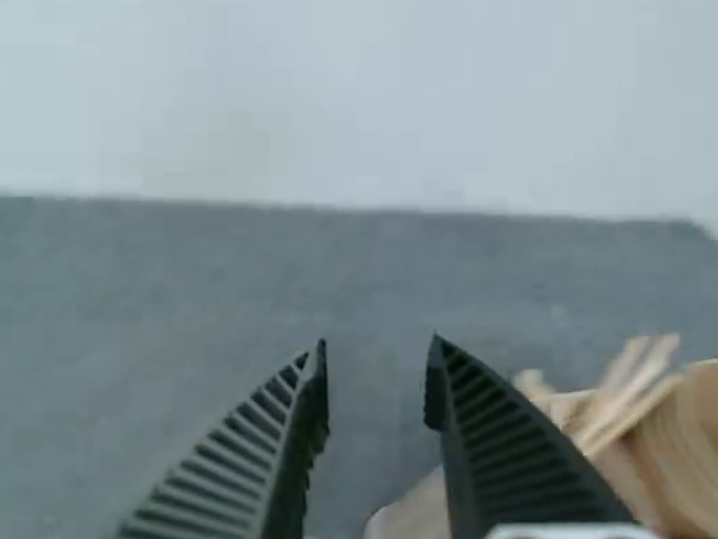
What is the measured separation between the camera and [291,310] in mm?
419

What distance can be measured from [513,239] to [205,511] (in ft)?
1.510

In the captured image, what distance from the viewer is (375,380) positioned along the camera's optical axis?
409 mm

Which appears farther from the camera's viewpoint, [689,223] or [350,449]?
[689,223]

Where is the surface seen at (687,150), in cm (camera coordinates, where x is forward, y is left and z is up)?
(55.0, -29.7, 10.8)

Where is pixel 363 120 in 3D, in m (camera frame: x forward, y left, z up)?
(0.472, -0.003, 0.116)

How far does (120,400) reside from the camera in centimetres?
34.9

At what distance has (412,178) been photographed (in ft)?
1.746

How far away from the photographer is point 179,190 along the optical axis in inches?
19.99

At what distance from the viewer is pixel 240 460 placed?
0.311 ft

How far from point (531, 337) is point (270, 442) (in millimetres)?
395

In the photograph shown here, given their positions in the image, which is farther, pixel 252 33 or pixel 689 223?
pixel 689 223

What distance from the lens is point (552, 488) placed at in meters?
0.088

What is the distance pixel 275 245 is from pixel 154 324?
0.343 ft

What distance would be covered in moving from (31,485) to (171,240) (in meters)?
0.171

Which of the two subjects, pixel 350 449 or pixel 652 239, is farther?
pixel 652 239

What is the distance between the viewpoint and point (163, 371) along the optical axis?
0.366 m

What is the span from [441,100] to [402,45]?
0.208 ft

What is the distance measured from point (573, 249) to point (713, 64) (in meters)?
0.177

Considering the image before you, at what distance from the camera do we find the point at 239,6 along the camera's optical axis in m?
0.381

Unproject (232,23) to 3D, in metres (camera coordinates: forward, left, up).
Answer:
(0.392, 0.081, 0.158)
